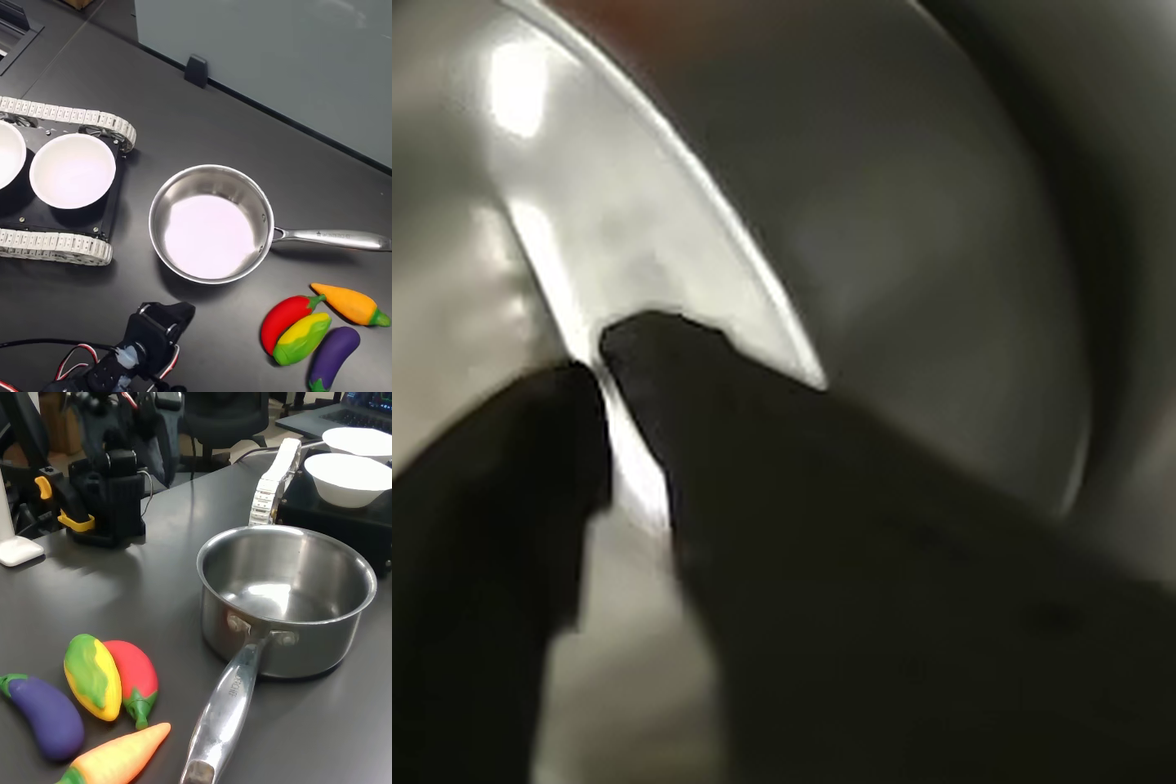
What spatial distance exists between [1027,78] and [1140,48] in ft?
0.093

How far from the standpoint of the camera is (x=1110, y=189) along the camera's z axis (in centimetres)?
29.1

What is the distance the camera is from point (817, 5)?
0.262m

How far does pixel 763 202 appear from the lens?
0.223m

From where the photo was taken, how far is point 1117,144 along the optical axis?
28.5cm

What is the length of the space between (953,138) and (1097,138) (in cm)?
4.0

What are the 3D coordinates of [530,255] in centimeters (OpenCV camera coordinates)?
(-7.1, -3.9, 40.0)

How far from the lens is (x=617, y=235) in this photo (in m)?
0.382

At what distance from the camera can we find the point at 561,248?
394mm

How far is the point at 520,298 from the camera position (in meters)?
0.403

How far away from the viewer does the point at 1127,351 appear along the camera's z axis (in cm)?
30.6

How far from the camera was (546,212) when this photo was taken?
390 mm

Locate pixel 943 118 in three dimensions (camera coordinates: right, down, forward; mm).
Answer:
(30, -52, 265)

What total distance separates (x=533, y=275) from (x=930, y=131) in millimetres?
173

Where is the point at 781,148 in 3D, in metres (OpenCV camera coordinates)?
(0.000, -0.040, 0.233)
